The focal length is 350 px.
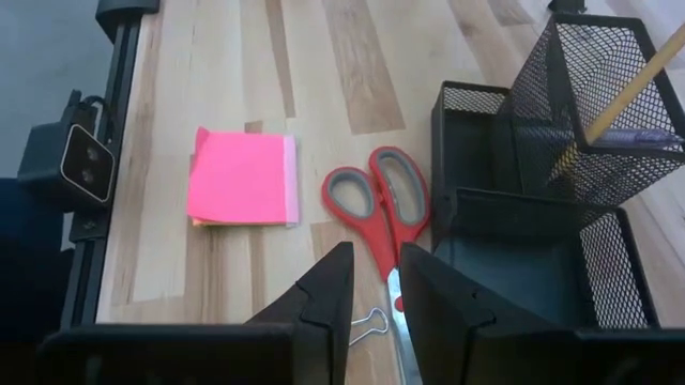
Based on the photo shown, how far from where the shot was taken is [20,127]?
4.080 feet

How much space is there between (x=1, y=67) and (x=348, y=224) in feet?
6.115

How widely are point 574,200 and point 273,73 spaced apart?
260mm

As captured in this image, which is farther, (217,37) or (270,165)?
(217,37)

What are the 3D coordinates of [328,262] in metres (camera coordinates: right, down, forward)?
(-0.004, 0.017, 0.089)

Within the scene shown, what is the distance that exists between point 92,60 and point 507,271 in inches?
68.98

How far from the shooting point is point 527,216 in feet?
0.749

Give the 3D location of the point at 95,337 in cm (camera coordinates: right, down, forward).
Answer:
(-2.6, 1.5, 3.5)

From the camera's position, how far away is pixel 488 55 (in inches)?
13.32

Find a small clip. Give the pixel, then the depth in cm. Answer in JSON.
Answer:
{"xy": [367, 319], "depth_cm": 22.1}

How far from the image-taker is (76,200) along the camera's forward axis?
8.80 inches

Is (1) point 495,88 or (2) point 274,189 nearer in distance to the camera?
(2) point 274,189

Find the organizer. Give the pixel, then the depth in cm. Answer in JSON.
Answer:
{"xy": [536, 203], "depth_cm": 21.6}

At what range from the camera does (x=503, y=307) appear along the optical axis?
6.6cm

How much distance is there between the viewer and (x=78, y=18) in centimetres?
153.3

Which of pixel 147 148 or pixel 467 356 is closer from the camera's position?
pixel 467 356

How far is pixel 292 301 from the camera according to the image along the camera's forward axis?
0.221 feet

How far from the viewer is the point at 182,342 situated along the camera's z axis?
3.6cm

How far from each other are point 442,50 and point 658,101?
0.616 feet

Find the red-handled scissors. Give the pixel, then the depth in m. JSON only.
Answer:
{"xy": [381, 209], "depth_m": 0.259}
